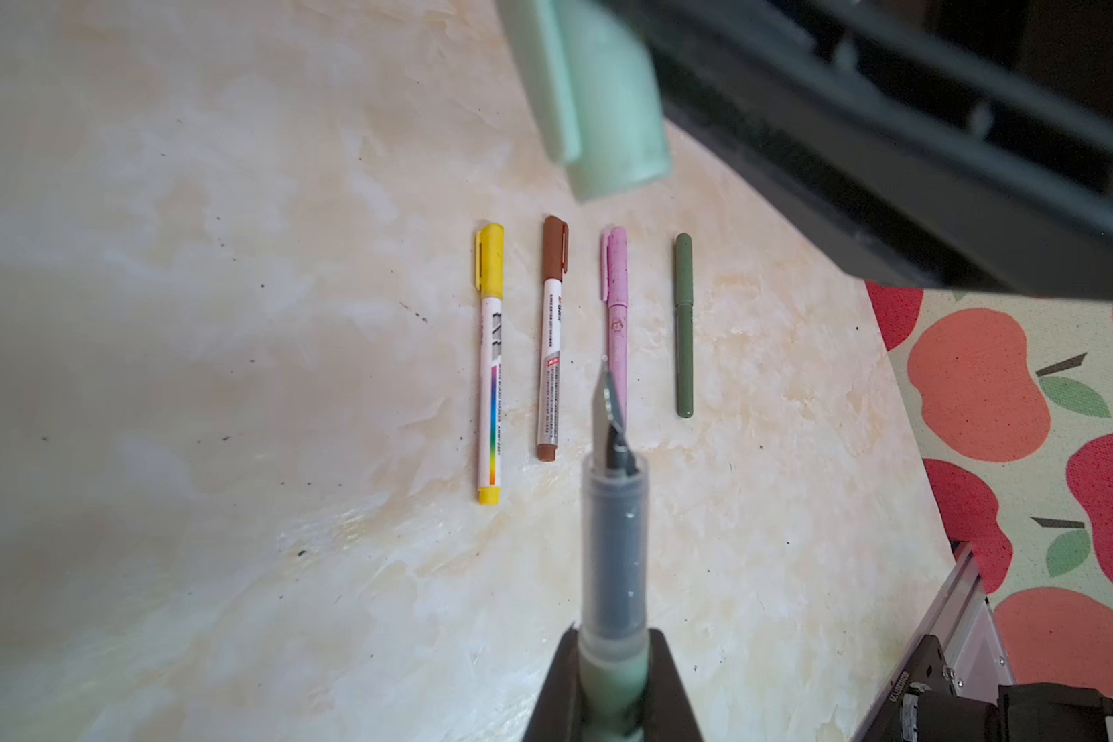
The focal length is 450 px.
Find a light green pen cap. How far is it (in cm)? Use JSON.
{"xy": [585, 68], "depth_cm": 4.7}
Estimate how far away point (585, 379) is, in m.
0.277
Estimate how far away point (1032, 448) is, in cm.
55.2
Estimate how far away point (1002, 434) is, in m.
0.570
